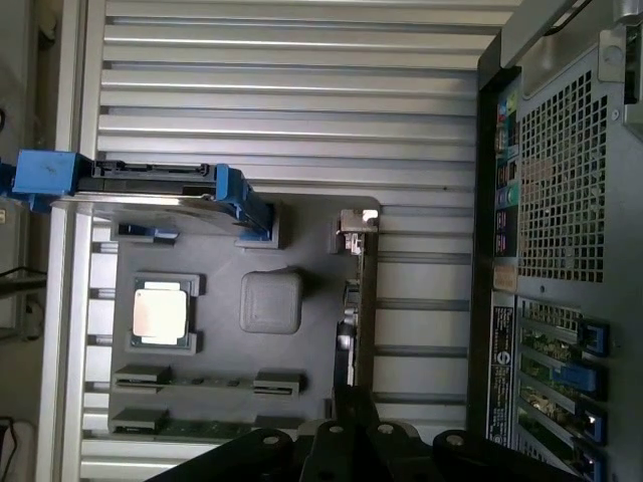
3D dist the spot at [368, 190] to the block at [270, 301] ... 0.18 m.
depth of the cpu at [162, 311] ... 0.32 m.
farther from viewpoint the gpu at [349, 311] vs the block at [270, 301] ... The gpu.
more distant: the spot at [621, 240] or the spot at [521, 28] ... The spot at [521, 28].
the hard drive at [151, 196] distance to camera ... 0.18 m.
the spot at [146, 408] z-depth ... 0.32 m.
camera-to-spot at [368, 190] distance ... 0.34 m.
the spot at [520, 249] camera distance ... 0.27 m.
